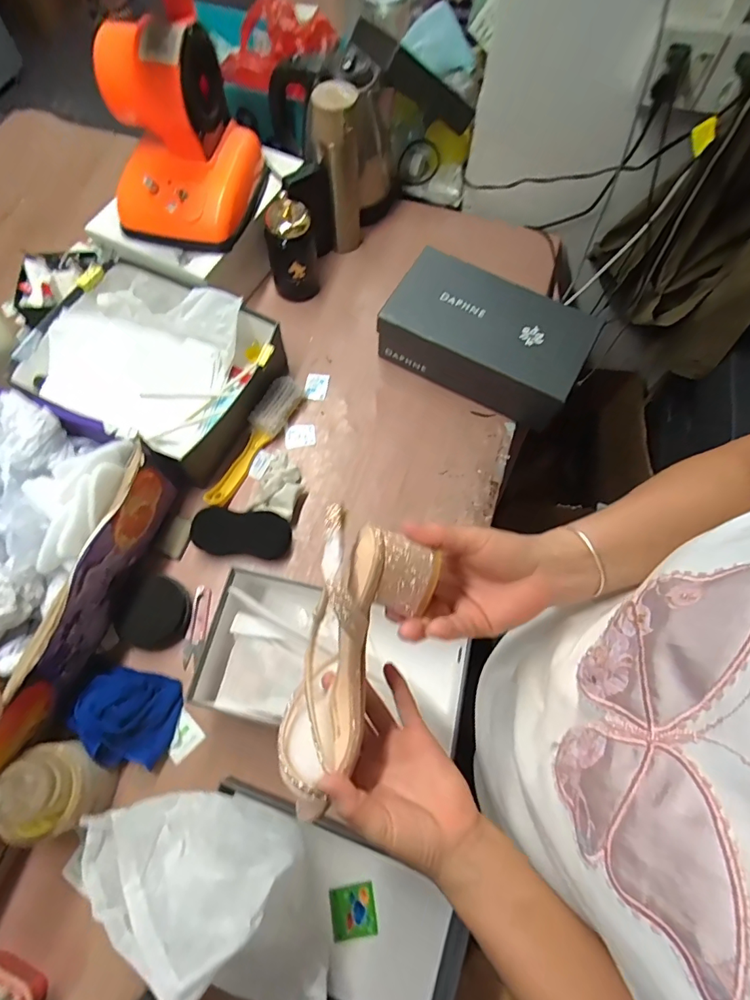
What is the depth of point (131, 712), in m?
0.535
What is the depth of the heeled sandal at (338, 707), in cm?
35.5
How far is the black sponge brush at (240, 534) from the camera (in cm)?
65.4
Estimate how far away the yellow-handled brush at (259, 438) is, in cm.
70.5
